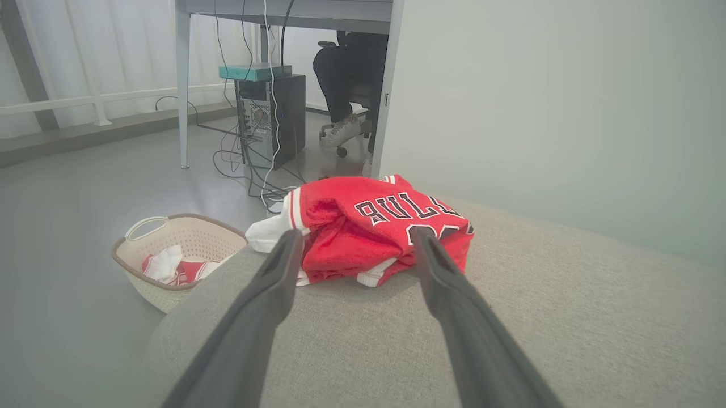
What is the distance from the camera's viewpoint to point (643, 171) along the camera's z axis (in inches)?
25.89

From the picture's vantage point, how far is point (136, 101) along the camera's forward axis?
2.034m

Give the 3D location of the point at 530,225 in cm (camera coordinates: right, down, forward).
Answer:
(29.0, 1.4, 48.2)

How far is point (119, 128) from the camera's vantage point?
1.847m

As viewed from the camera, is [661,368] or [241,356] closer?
[241,356]

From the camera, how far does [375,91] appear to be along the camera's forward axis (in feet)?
5.319

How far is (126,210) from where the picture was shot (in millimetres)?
1153

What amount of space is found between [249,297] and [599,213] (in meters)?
0.942

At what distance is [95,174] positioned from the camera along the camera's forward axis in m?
1.413

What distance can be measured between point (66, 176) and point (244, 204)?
1.004m

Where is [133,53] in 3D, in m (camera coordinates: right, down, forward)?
(-1.632, -1.161, 1.894)

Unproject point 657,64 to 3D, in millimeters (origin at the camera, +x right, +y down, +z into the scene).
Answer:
(640, -333, 568)

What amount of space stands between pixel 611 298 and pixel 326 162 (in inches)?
66.62

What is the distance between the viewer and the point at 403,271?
1.117 feet

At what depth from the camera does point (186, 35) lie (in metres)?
1.209

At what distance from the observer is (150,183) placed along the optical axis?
1.388 meters

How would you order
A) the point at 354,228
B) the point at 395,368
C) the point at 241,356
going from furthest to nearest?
the point at 354,228 → the point at 395,368 → the point at 241,356

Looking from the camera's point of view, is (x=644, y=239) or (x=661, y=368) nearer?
(x=661, y=368)

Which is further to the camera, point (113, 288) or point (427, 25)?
point (113, 288)

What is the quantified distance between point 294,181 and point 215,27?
6.550ft

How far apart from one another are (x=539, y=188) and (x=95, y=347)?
1202mm

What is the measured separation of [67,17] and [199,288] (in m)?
2.232

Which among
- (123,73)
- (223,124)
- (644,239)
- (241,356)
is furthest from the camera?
(223,124)
